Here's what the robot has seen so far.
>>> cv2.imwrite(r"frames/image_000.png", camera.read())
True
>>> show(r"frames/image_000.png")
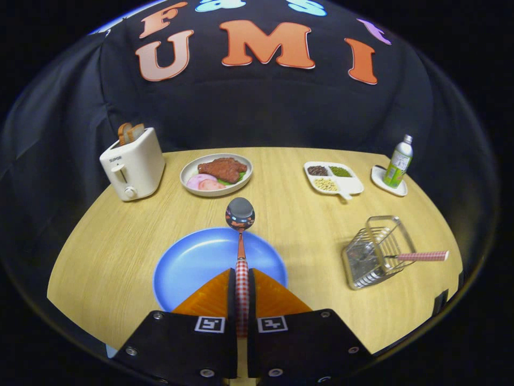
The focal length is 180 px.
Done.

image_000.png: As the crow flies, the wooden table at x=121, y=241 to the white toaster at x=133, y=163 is 20.5 cm.
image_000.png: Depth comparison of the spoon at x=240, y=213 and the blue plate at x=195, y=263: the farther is the blue plate.
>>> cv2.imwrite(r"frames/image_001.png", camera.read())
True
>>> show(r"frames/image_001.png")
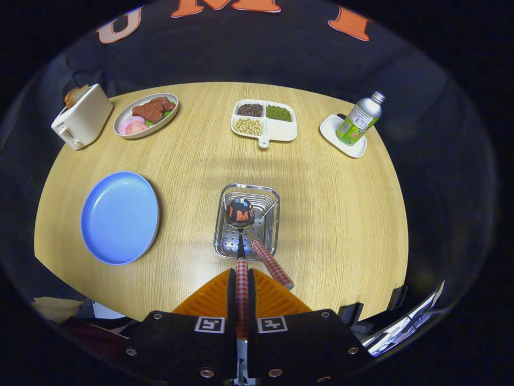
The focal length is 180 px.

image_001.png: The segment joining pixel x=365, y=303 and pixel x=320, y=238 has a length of 21.8 cm.
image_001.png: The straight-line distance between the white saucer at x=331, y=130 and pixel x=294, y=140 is 11.6 cm.
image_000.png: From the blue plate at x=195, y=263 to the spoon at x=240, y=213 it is 13.6 cm.
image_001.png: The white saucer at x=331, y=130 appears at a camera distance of 38.7 cm.
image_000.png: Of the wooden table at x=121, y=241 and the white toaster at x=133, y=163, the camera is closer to the wooden table.
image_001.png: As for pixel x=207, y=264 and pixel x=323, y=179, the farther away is pixel x=323, y=179.
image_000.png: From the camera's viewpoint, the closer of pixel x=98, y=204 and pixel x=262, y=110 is pixel x=98, y=204.
